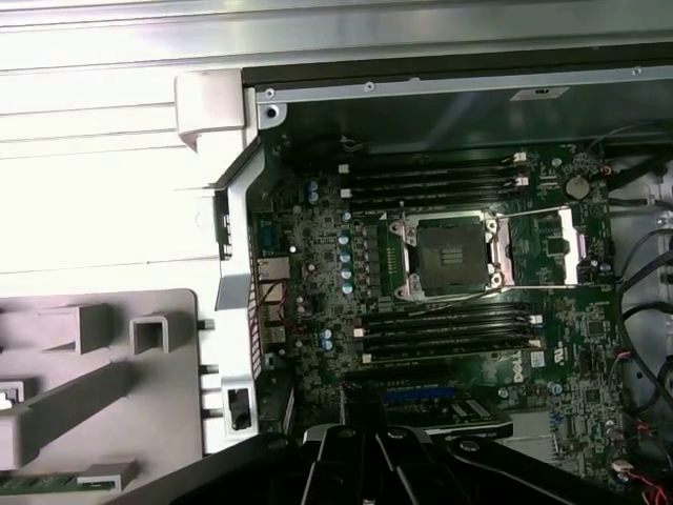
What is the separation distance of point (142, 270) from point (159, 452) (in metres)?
0.160

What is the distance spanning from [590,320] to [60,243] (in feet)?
1.549

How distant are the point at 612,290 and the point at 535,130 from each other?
6.18 inches

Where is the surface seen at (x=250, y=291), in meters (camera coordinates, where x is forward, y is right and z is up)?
(0.213, -0.043, -0.016)

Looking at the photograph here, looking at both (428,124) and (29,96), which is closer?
(428,124)

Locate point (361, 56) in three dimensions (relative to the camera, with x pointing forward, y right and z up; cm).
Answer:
(37.8, 2.4, 18.6)

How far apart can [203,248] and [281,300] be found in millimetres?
96

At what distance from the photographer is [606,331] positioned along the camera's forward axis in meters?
0.358

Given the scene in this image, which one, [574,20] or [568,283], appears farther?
[574,20]

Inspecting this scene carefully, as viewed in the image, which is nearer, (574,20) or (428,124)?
(428,124)

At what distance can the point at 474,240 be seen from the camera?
13.95 inches

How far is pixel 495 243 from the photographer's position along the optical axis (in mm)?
350

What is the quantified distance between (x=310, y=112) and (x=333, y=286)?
16.3cm

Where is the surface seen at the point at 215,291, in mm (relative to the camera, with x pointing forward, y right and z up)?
(370, -106, -28)

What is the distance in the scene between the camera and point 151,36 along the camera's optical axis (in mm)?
374

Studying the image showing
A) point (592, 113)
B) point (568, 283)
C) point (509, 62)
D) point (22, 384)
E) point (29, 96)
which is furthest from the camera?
point (29, 96)

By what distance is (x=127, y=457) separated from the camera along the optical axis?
1.185ft

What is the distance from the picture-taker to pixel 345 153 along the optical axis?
339mm

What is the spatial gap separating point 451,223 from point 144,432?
32.3 centimetres

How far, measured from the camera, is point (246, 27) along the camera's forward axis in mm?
376

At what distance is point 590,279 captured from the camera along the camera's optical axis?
353mm

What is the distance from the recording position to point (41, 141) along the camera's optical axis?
0.371m

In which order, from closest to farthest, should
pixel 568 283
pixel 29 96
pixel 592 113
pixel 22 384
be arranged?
pixel 592 113
pixel 568 283
pixel 22 384
pixel 29 96
